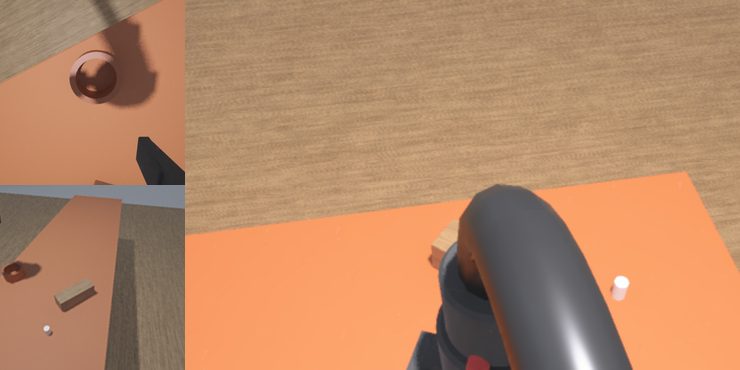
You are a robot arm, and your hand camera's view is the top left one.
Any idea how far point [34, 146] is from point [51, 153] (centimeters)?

4.5 centimeters

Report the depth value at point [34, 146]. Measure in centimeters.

42.1 centimeters

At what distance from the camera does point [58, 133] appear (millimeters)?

409 millimeters

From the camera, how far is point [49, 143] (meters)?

0.418 meters

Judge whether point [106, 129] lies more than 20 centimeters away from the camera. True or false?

true

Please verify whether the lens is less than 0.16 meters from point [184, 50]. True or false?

false

